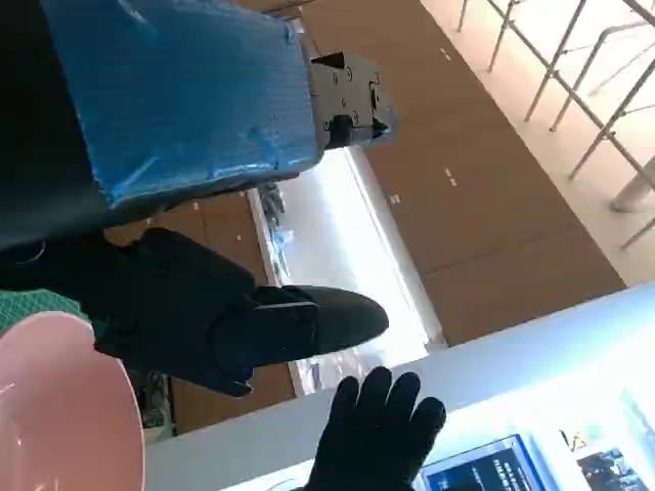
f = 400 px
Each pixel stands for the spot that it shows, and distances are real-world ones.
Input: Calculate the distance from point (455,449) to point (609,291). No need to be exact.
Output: The distance from point (455,449) to point (609,291) is 109 cm.
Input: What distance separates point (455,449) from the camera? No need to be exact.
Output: The z-distance from the camera to point (455,449) is 102 cm.
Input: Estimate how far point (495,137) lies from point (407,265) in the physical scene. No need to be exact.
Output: The actual distance between point (407,265) and point (495,137) is close to 83 cm.
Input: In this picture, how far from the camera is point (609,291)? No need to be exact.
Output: The depth of point (609,291) is 164 cm.
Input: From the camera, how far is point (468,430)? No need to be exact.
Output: From where the picture was taken, point (468,430) is about 103 cm away.
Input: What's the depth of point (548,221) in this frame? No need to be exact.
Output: As far as I can tell, point (548,221) is 181 cm from the camera.
